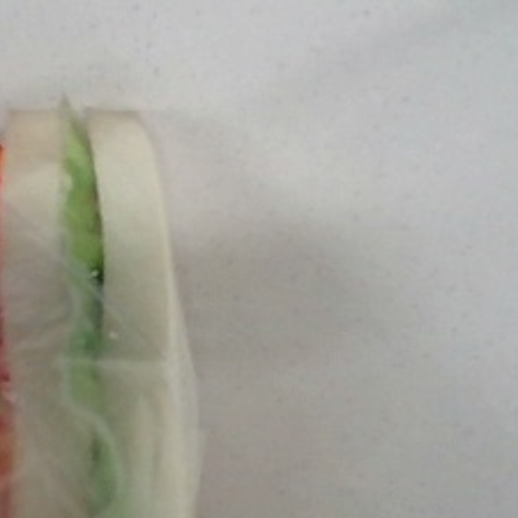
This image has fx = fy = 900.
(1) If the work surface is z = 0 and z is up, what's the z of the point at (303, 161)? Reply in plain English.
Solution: It's 0.000 meters up.
